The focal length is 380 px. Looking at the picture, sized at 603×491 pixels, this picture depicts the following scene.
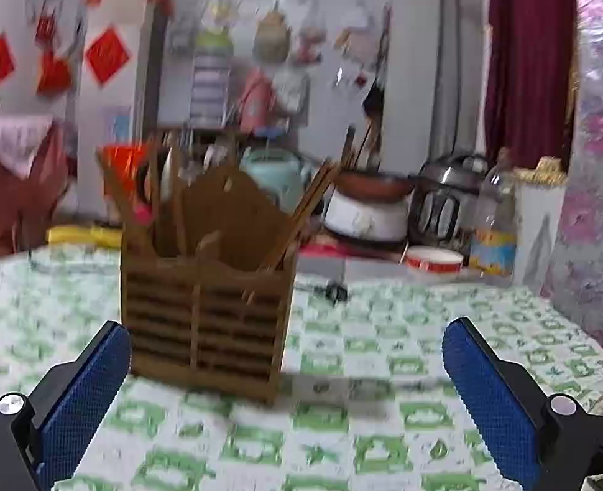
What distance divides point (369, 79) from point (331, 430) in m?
2.445

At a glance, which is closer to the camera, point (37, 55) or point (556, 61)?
point (556, 61)

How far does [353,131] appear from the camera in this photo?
8.072ft

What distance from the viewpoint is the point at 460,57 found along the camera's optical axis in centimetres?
203.7

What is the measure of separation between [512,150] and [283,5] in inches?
79.98

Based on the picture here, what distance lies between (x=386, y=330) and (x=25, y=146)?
6.030ft

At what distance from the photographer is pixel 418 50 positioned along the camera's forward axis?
82.17 inches

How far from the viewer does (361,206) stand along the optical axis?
0.948 meters

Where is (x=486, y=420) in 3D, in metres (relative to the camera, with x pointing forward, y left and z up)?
(0.081, -0.046, -0.045)

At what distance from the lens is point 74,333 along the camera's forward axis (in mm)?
359

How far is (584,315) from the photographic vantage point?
22.26 inches

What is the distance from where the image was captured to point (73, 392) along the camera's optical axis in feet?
0.244

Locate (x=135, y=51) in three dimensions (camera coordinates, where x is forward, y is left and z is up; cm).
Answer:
(213.5, 110.5, 127.5)

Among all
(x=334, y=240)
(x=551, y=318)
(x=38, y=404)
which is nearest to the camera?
(x=38, y=404)

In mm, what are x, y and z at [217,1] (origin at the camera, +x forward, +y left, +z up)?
(2289, 595, 1733)

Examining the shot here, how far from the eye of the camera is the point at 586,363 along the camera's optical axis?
0.378 m

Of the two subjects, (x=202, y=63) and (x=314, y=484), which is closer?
(x=314, y=484)

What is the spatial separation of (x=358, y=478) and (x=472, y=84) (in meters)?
2.360

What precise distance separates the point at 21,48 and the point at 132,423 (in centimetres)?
309.3

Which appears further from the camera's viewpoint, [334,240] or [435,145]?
[435,145]

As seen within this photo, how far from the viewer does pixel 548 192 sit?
0.783m

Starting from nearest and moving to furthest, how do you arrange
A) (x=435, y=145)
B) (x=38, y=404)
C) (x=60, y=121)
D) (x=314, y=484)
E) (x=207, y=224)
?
(x=38, y=404)
(x=314, y=484)
(x=207, y=224)
(x=435, y=145)
(x=60, y=121)

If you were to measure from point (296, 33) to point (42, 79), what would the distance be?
6.600ft
